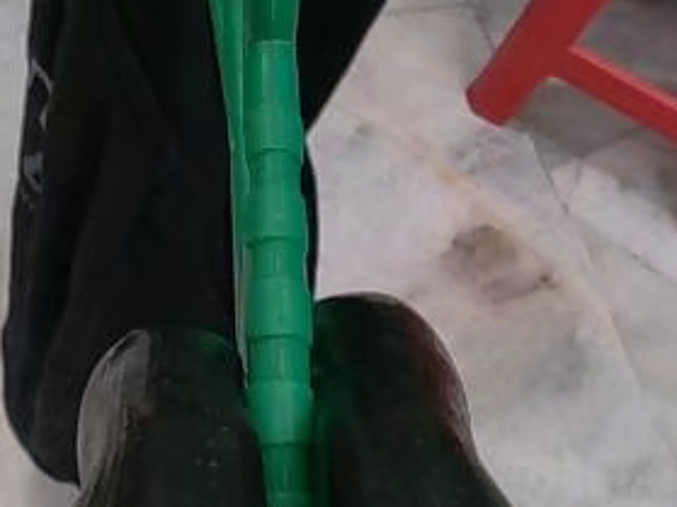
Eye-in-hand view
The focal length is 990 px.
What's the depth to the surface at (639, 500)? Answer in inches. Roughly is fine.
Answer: about 38 in
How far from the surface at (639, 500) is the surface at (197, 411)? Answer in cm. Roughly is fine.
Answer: about 96 cm
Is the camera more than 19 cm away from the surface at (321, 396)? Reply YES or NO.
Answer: NO
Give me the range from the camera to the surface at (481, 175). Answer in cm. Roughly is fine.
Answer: about 113 cm
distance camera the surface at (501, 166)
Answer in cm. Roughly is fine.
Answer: about 114 cm
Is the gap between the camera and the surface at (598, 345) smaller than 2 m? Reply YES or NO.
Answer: YES
